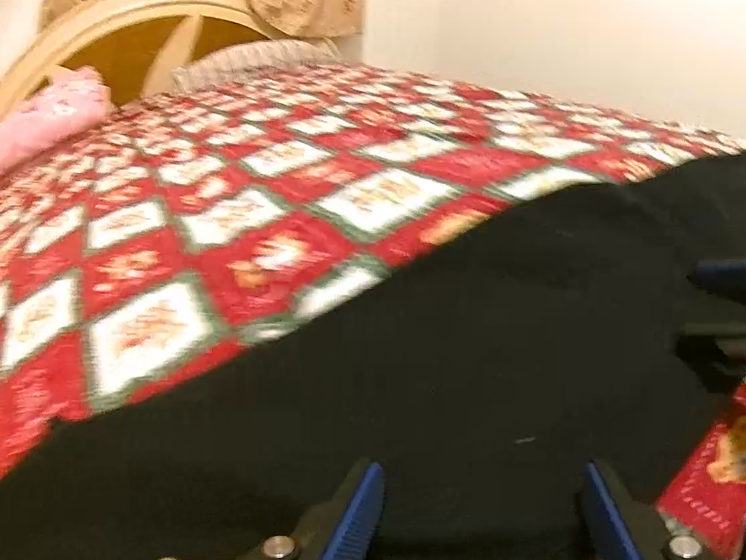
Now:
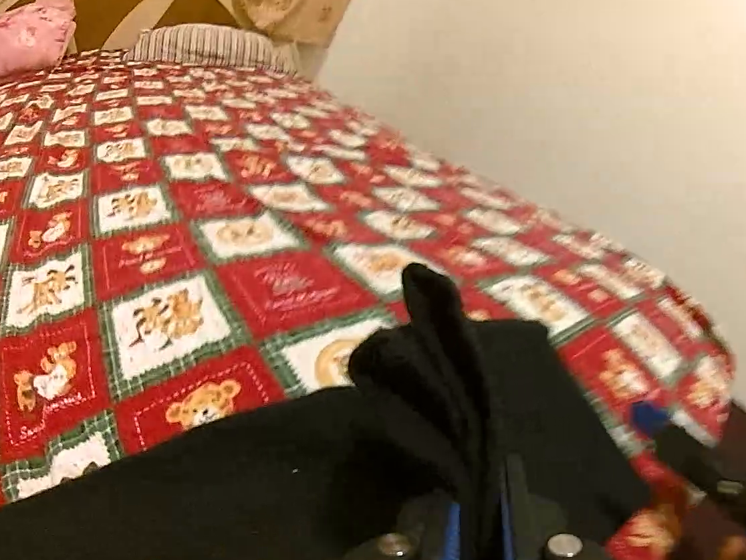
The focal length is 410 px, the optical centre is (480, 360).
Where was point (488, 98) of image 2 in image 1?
[533, 36]
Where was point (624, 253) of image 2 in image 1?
[711, 132]
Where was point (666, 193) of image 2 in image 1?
[726, 82]
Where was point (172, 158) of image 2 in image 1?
[295, 125]
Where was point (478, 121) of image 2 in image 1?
[531, 59]
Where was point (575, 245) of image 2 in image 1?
[671, 128]
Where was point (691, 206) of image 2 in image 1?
out of view
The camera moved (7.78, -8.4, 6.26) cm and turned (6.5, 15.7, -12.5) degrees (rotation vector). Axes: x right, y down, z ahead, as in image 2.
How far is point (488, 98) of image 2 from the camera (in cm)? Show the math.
Match in image 1: (533, 36)
Lens distortion: too large to triangulate
Depth by eye ≈ 149.7 cm
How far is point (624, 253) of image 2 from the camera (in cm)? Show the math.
Match in image 1: (711, 132)
Lens distortion: too large to triangulate
Depth by eye ≈ 71.9 cm
